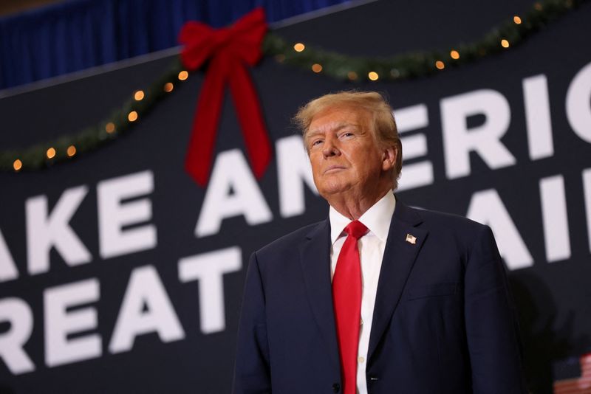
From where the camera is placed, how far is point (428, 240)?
4.43 metres

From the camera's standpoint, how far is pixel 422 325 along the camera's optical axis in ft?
13.7

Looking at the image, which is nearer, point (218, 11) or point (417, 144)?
point (417, 144)

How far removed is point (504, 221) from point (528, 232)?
12cm

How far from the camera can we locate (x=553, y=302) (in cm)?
613

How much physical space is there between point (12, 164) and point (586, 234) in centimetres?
320

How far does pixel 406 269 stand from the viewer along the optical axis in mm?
4295

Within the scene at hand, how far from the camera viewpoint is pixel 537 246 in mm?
6292

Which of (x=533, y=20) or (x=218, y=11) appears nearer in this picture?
(x=533, y=20)

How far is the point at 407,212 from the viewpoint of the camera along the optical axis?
4.59 meters

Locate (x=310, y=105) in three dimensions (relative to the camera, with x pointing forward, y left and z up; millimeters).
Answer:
(4809, -41, 251)

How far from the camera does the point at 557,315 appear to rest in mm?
6103

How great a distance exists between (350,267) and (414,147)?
8.17ft

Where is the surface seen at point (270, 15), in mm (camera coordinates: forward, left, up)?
(8149, 115, 844)

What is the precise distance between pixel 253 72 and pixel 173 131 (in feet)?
1.54

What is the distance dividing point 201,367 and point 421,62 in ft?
5.23

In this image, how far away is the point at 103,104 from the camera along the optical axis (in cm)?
822

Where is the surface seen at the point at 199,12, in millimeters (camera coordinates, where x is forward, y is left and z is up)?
(8471, 464, 888)

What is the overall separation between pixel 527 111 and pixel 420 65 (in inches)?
21.8

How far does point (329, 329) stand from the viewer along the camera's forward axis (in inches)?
168

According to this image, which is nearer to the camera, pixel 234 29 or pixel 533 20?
pixel 533 20
